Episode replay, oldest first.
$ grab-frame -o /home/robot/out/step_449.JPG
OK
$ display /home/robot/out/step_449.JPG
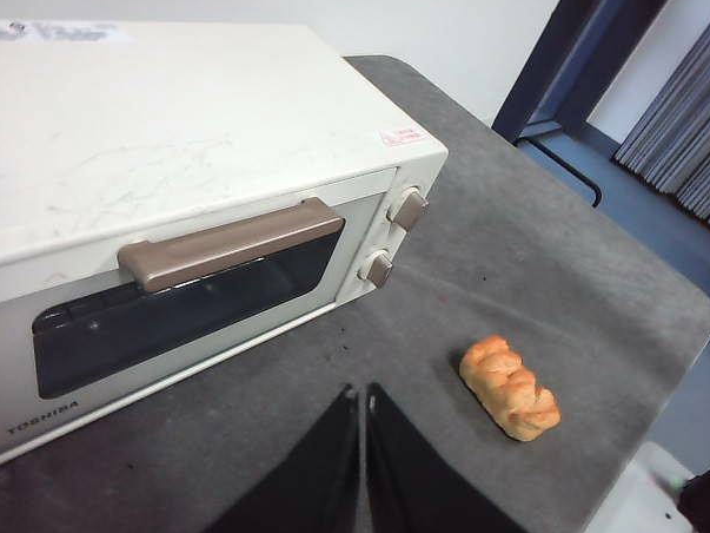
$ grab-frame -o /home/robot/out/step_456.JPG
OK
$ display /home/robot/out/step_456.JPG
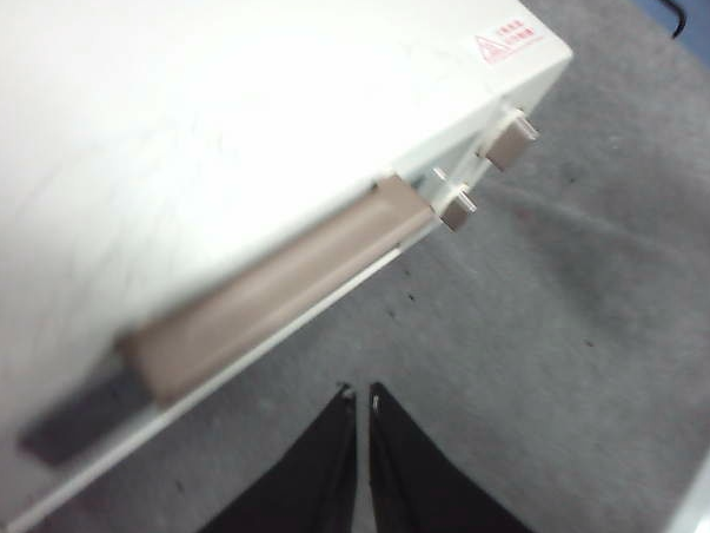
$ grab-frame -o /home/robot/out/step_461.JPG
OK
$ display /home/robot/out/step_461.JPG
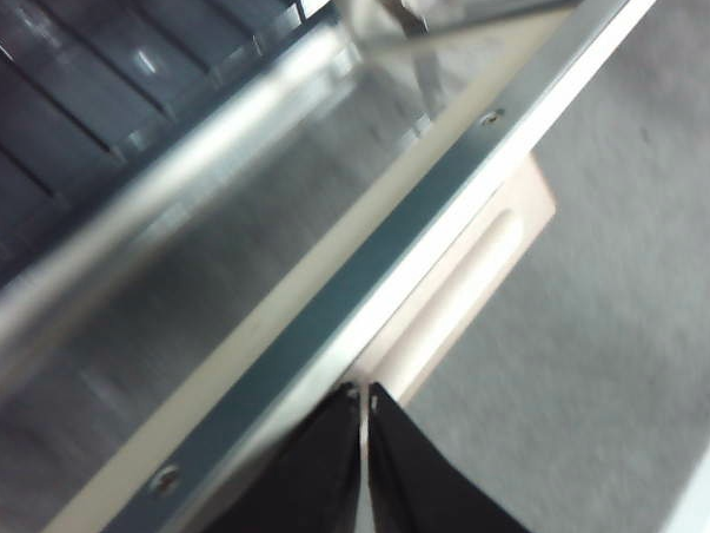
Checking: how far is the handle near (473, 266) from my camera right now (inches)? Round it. 5 inches
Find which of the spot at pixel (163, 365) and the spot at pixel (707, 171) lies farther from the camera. The spot at pixel (707, 171)
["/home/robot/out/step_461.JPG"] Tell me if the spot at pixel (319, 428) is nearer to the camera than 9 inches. Yes
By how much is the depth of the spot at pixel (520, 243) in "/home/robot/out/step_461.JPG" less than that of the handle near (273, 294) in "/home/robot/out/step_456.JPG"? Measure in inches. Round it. 2 inches
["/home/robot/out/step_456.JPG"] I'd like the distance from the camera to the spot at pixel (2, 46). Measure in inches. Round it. 8 inches
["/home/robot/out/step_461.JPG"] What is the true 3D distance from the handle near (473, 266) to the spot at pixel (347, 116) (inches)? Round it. 8 inches
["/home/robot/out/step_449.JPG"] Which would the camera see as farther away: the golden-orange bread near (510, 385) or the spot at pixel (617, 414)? The spot at pixel (617, 414)
